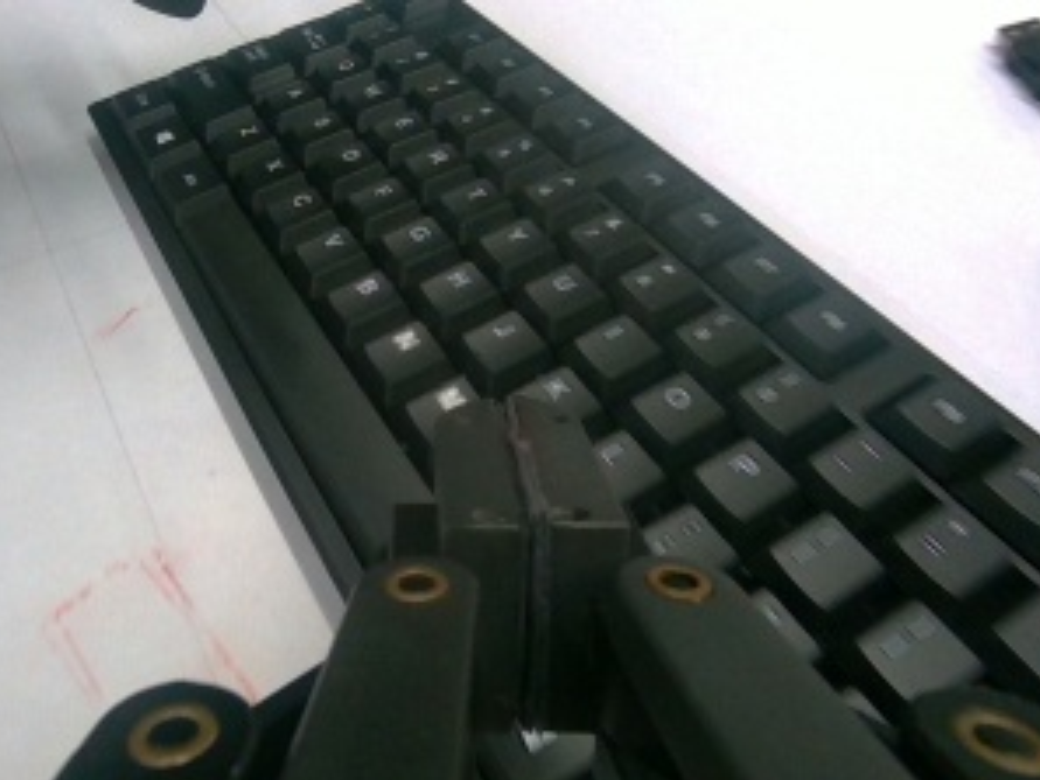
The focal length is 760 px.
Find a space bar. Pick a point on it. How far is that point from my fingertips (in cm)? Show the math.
Where the fingertips would meet: at (492, 477), depth ≈ 11.2 cm
Space bar: at (365, 473), depth ≈ 14.7 cm
Forward = object depth − fingertip depth = 14.7 − 11.2 = 3.5 cm
Right of the fingertips ≈ -2.2 cm
Down from the fingertips ≈ 0.2 cm
Distance = √(forward² + right² + down²) = √(3.5² + (-2.2)² + 0.2²) = 4.1 cm
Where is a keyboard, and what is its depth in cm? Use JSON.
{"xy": [442, 246], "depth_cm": 17.9}
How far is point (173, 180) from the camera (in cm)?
20.4
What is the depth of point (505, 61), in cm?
22.7
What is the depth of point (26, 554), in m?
0.16
